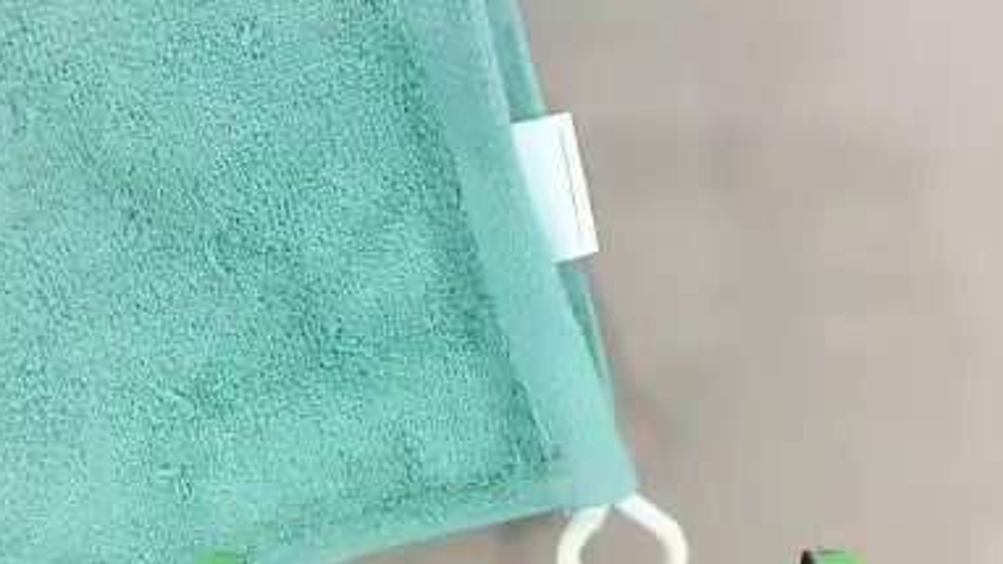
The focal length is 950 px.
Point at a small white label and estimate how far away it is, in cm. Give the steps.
Pixel: (550, 156)
Edges: (540, 119), (574, 257)
Size in pixels = √((574 - 540)² + (257 - 119)²) = 142 px
True size ≈ 3.1 cm
Distance from the camera = focal length · true size / size in pixels = 950 · 3.1 / 142 = 20.7 cm
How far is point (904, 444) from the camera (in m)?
0.244
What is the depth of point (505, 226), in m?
0.204
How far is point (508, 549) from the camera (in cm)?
22.2
